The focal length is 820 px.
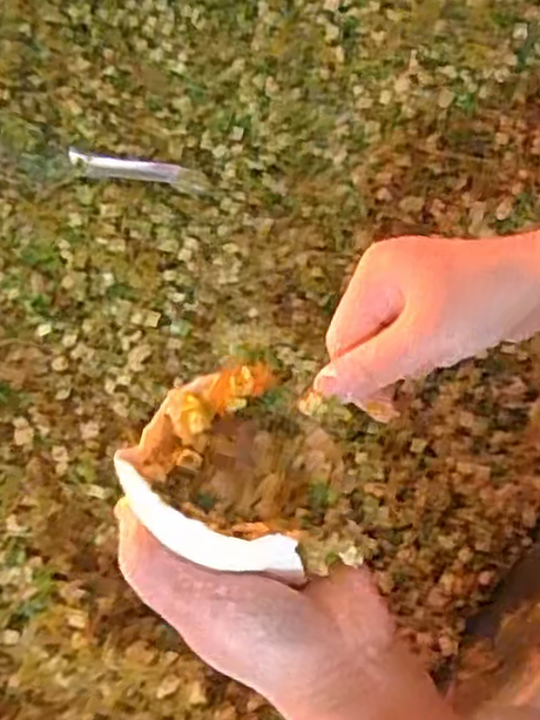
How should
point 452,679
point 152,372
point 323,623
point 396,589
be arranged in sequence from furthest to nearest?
point 152,372 → point 396,589 → point 452,679 → point 323,623

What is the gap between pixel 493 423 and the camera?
0.55m

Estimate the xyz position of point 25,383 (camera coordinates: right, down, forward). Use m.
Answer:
(-0.161, 0.015, 0.546)

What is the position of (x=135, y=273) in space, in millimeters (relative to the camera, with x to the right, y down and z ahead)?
(-95, -62, 581)

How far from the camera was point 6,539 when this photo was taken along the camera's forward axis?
48.7 centimetres

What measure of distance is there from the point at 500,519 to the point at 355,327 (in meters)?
0.20

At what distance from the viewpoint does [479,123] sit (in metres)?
0.55

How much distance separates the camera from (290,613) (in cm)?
31.6

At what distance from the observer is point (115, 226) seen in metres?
0.58

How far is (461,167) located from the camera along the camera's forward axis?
0.55m

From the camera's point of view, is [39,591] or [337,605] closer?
[337,605]

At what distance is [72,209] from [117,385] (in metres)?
0.13

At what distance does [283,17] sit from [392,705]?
489mm

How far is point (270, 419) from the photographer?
379 millimetres

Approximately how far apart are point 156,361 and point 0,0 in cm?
31.3

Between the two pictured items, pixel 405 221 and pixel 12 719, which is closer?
pixel 12 719

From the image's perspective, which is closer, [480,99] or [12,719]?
[12,719]

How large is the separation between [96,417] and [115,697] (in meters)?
0.17

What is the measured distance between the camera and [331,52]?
0.58 m

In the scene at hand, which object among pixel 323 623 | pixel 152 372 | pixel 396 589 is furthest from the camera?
pixel 152 372

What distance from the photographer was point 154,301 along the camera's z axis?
0.58m

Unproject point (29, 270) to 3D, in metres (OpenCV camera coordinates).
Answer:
(-0.166, -0.062, 0.566)
